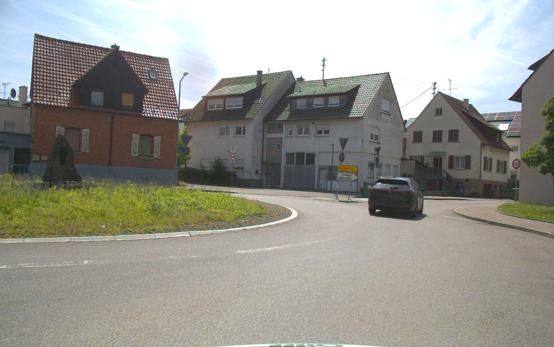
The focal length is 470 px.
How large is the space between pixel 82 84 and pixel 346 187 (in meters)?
22.4

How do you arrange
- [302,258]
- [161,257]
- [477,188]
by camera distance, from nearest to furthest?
1. [161,257]
2. [302,258]
3. [477,188]

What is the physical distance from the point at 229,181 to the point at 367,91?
15.0m

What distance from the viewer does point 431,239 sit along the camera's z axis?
37.2 feet

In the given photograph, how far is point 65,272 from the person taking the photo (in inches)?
254

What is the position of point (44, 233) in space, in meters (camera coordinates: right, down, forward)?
(-4.53, 1.15, 8.92)

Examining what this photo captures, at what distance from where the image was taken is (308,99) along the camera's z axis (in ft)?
146

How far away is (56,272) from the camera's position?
639 cm

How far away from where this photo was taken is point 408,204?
1677 cm

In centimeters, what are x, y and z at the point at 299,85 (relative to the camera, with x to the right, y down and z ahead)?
(190, -854, 4889)

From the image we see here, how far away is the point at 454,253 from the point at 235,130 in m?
37.8

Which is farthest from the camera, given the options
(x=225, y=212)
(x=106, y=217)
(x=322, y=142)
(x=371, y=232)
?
(x=322, y=142)

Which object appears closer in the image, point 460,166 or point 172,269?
point 172,269

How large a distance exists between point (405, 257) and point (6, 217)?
8.44 m

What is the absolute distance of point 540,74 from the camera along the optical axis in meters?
28.2

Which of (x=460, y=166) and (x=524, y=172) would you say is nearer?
(x=524, y=172)

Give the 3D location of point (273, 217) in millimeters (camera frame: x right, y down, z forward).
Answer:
(-219, 1259, 13346)

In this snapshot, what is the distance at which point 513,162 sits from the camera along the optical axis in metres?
28.6

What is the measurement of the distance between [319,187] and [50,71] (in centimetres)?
2331

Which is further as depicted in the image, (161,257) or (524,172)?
(524,172)

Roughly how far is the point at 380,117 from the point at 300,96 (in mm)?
7832

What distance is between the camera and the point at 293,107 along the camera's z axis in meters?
45.4

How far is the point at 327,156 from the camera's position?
42.0m
